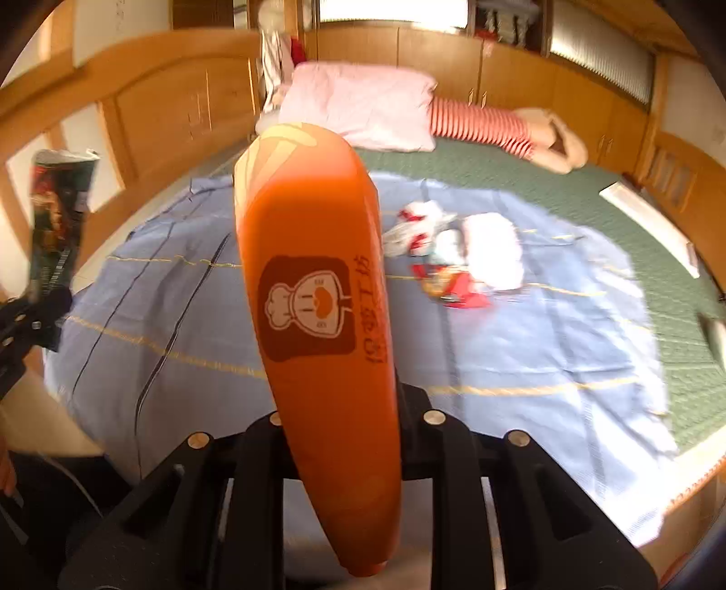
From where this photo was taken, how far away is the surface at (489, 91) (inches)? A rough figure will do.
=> The estimated depth of the surface at (489, 91) from the camera is 37 in.
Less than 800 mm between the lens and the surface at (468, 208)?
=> Yes
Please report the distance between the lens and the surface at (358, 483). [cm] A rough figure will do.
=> Looking through the camera, the surface at (358, 483) is about 6 cm away.
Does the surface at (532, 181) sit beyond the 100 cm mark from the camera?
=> No
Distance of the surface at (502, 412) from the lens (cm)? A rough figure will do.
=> The surface at (502, 412) lies at roughly 23 cm from the camera.
